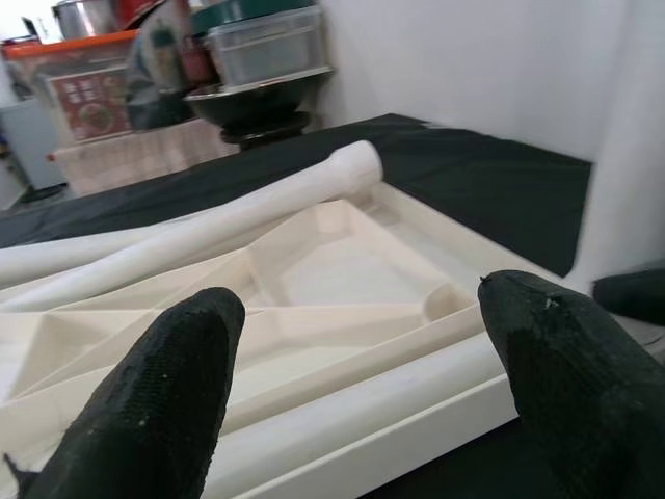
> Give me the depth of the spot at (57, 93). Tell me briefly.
Estimated at 113.5 cm.
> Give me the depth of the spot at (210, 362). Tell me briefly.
Estimated at 7.9 cm.
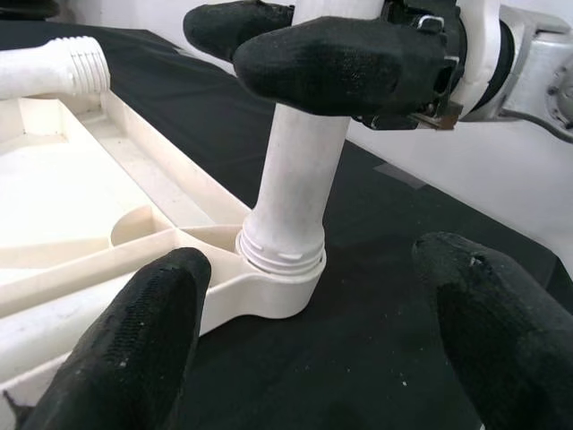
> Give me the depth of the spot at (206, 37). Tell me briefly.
Estimated at 15.9 cm.
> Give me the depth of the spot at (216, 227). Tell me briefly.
Estimated at 23.0 cm.
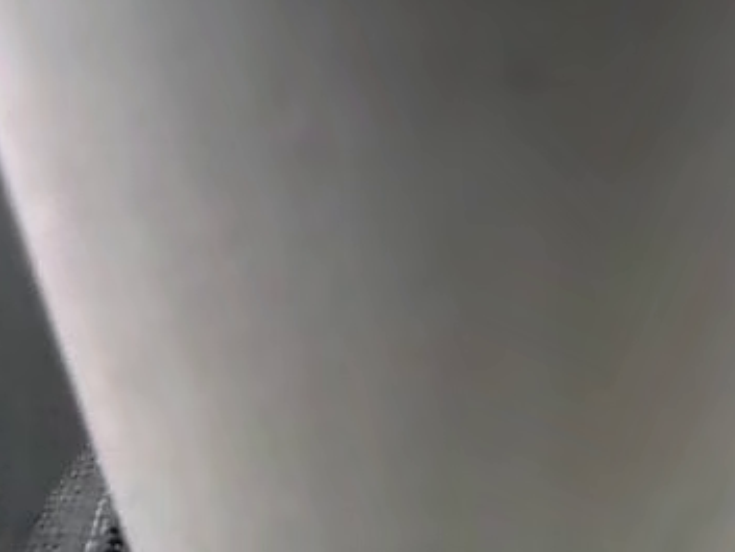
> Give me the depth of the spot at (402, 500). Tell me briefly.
Estimated at 5.1 cm.
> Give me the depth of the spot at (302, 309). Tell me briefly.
Estimated at 4.5 cm.
